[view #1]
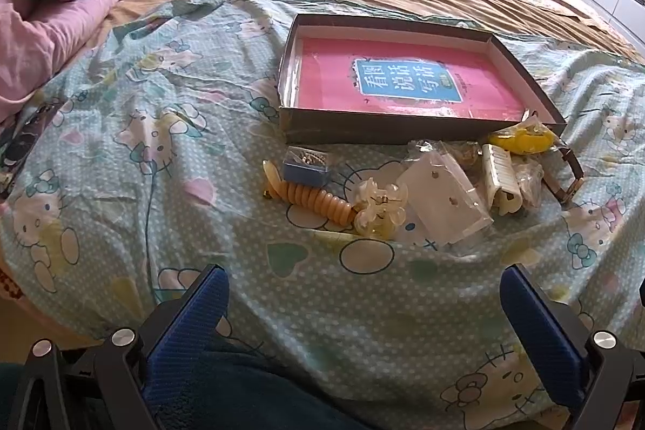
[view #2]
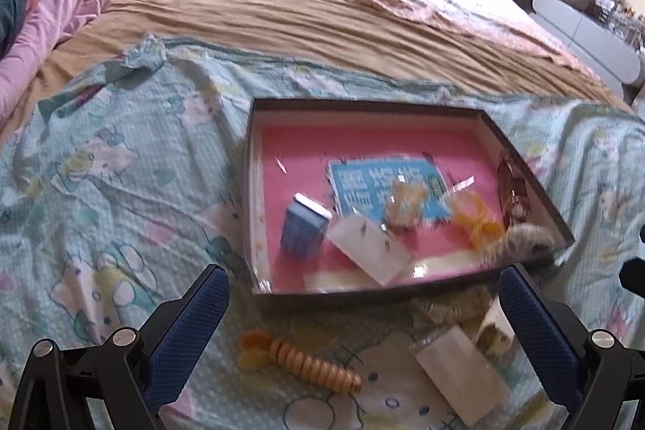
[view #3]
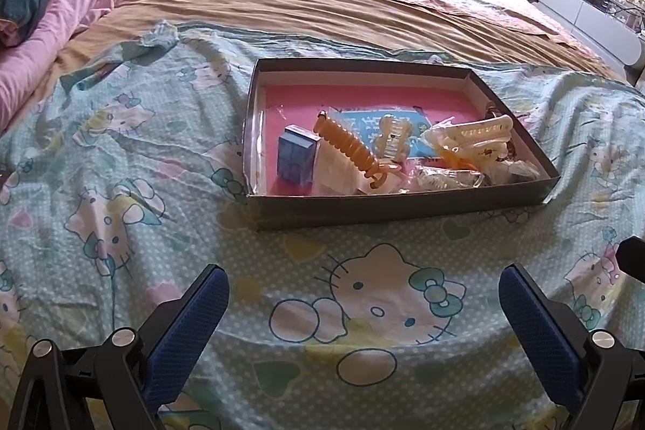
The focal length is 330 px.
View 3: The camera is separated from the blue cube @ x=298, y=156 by 26.9 cm.
